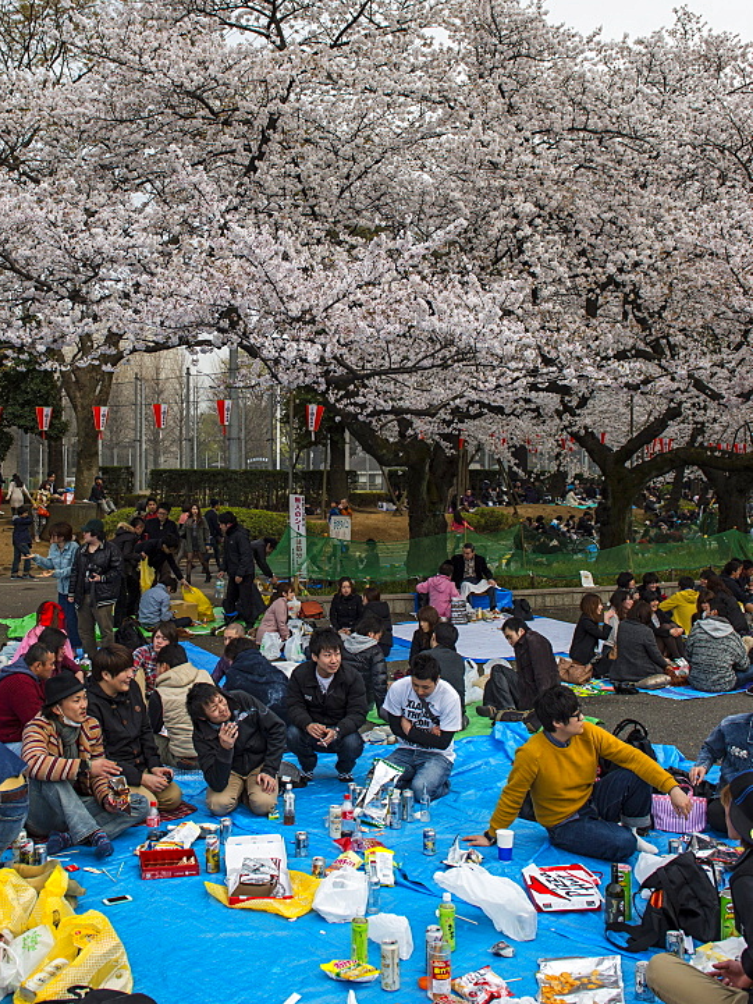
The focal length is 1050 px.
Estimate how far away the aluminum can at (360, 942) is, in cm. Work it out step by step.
Opposite edges: (359, 916), (359, 962)
Real size ≈ 22.0 cm
Size in the image = 962 - 916 = 46 px
Distance = focal length * real size / size in the image = 1050 * 22.0 / 46 = 502.2 cm
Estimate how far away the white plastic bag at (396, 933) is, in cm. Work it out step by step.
Opposite edges: (400, 915), (400, 960)
Real size ≈ 21.7 cm
Size in the image = 960 - 915 = 45 px
Distance = focal length * real size / size in the image = 1050 * 21.7 / 45 = 506.3 cm
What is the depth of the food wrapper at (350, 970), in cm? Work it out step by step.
Opposite edges: (320, 967), (379, 974)
Real size ≈ 28.5 cm
Size in the image = sqrt((379 - 320)^2 + (974 - 967)^2) = 59 px
Distance = focal length * real size / size in the image = 1050 * 28.5 / 59 = 507.2 cm
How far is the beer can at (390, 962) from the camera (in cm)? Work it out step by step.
Opposite edges: (390, 939), (390, 992)
Real size ≈ 24.6 cm
Size in the image = 992 - 939 = 53 px
Distance = focal length * real size / size in the image = 1050 * 24.6 / 53 = 487.4 cm
